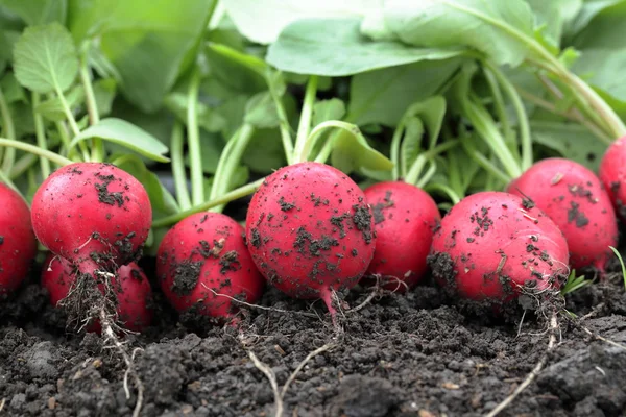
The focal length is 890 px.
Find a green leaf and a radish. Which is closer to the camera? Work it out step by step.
Green leaf: at (340, 50), depth ≈ 24.6 cm
Radish: at (311, 230), depth ≈ 20.7 cm
Compare the depths: 20.7 < 24.6
Answer: radish
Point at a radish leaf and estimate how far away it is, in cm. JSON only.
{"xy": [45, 58], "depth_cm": 24.0}
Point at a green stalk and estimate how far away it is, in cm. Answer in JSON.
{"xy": [194, 141], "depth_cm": 25.5}
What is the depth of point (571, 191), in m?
0.233
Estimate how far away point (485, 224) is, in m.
0.216
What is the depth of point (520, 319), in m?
0.209
